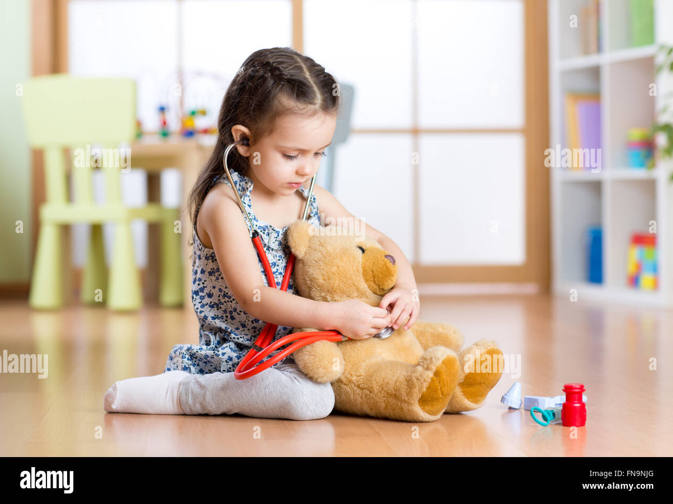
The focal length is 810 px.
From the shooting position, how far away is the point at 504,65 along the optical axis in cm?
341

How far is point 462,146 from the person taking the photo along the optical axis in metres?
3.42

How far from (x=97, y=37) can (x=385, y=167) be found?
4.32 ft

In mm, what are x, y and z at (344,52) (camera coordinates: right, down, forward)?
(33, -836, 3381)

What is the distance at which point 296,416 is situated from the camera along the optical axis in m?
1.13

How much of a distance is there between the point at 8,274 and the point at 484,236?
1.95 metres

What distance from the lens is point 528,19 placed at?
3.41 metres

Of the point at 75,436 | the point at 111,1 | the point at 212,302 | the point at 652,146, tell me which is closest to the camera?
the point at 75,436

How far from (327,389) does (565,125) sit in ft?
7.83

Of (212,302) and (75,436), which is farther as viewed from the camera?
(212,302)

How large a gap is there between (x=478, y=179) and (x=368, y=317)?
2.39m

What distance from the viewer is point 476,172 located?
3.42 meters

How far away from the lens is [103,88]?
267 cm

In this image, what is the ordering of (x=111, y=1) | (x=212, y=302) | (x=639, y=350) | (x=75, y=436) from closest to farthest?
(x=75, y=436) → (x=212, y=302) → (x=639, y=350) → (x=111, y=1)

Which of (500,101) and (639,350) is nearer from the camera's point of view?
(639,350)

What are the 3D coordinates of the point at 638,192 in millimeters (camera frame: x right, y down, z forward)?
(1100, -218, 2935)

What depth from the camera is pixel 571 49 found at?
3.22 meters

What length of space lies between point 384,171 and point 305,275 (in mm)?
2248

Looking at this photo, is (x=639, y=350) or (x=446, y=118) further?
(x=446, y=118)

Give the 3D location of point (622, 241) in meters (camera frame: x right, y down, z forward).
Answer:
(1.04, -0.04, 2.94)

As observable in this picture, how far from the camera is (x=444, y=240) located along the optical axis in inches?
134

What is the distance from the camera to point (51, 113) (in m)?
2.73

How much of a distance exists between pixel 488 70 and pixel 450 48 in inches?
7.4
